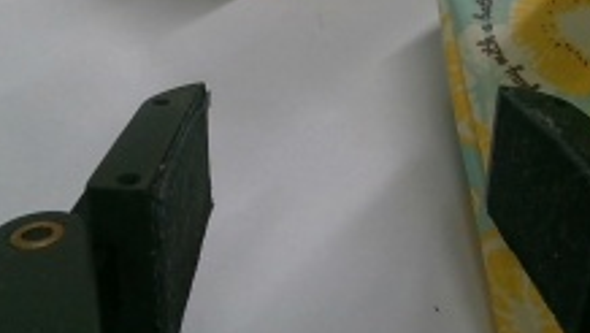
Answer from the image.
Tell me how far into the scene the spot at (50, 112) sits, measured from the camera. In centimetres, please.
16.1 cm.
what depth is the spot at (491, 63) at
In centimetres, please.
17.8 cm.
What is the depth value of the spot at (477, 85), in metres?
0.180 m.
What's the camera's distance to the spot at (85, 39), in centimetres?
17.2 cm.
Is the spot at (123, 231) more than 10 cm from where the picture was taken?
No.
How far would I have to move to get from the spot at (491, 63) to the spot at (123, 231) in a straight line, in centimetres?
13.7 cm.
